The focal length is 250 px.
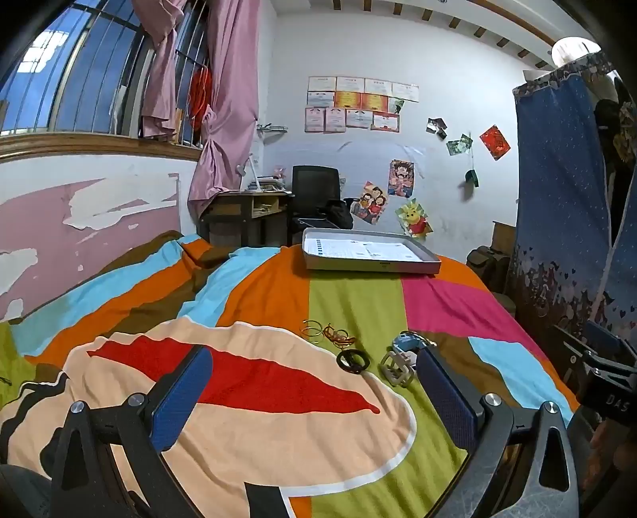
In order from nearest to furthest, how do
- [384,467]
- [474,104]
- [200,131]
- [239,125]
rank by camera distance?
[384,467]
[200,131]
[239,125]
[474,104]

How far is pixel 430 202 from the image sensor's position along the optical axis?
84.41 inches

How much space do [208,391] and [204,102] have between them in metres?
1.606

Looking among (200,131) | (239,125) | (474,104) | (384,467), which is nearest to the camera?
(384,467)

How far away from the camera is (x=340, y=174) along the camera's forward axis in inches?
87.00

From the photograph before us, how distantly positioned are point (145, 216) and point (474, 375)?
127.8cm

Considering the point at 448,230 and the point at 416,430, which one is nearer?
the point at 416,430

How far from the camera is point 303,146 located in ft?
7.109

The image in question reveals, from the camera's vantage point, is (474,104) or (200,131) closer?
(200,131)

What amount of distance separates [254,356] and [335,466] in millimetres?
212

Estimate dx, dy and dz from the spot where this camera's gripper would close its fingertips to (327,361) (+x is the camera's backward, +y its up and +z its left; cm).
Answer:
(-24.5, -9.8, -2.0)

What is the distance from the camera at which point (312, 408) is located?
0.910 feet

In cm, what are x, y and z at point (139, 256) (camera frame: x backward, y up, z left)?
(-83.3, 8.7, 73.4)

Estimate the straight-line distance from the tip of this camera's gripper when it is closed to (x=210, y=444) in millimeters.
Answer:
196

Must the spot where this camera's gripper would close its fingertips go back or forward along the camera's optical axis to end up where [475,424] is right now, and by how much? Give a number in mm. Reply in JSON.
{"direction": "back", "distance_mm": 76}

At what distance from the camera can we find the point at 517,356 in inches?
13.94

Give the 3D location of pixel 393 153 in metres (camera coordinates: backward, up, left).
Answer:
(-2.059, 1.197, -0.761)

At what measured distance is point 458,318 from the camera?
47.8 centimetres

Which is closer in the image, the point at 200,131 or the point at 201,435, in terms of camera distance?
the point at 201,435

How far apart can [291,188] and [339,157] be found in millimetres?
555

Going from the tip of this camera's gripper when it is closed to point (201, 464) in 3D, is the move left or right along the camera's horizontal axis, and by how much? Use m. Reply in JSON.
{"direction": "left", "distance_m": 0.115}

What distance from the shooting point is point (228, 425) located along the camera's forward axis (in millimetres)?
232

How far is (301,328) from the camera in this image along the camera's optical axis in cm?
44.2

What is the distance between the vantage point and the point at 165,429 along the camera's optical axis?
0.060 meters

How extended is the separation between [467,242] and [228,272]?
242.2cm

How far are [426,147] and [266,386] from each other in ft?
8.143

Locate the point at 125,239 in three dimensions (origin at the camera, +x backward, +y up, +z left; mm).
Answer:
(-796, 160, 799)
